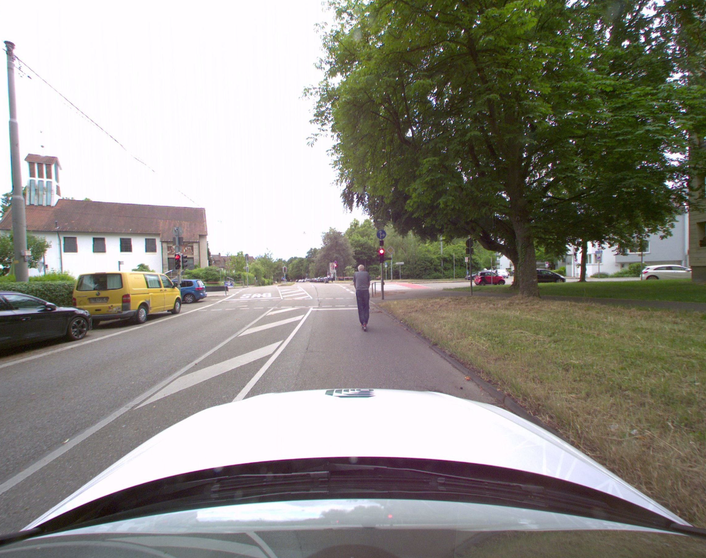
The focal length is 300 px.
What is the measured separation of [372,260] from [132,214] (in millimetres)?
47162

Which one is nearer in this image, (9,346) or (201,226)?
(9,346)

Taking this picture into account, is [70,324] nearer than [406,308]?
Yes

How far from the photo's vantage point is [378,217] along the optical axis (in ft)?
70.4

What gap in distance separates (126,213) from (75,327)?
51.3 meters

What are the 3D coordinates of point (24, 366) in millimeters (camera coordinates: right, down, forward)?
(-6327, 1655, 5568)

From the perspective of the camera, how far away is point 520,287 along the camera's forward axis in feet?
35.6

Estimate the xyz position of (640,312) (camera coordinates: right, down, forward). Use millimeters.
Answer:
(7028, 807, 7499)

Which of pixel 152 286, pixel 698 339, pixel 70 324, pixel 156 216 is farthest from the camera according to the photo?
pixel 156 216

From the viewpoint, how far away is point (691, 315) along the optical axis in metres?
6.71

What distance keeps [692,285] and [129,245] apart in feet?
197

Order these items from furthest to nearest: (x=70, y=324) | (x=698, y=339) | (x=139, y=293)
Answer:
(x=139, y=293)
(x=70, y=324)
(x=698, y=339)

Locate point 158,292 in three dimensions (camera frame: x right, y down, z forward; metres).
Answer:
(-8.05, 0.54, 12.05)

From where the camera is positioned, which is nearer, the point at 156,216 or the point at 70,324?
the point at 70,324

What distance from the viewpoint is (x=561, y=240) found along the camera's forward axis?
70.2 feet

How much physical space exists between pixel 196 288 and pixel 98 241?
48.9 metres

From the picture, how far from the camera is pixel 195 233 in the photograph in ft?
161

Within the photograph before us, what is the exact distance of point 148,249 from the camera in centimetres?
5605

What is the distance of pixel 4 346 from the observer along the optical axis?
617cm

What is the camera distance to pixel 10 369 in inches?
209

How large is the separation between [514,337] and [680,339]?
2289mm

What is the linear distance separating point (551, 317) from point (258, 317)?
9461 millimetres

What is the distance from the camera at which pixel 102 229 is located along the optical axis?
4335 cm
